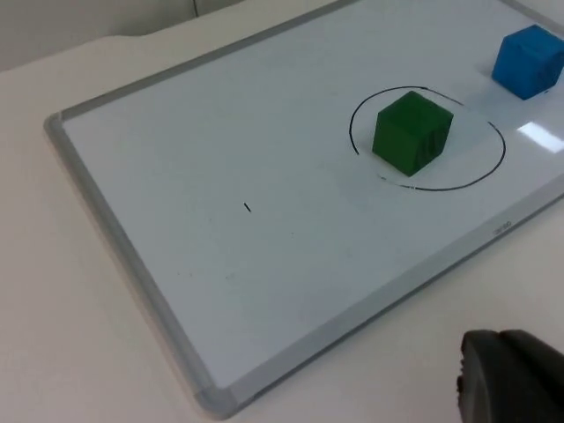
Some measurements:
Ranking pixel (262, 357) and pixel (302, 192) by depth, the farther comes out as pixel (302, 192).
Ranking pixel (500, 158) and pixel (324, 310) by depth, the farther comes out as pixel (500, 158).
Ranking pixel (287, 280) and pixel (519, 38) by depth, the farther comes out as pixel (519, 38).
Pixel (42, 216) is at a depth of 20.1 inches.
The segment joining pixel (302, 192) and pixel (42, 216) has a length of 9.6 inches.
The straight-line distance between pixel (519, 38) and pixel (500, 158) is 5.5 inches.
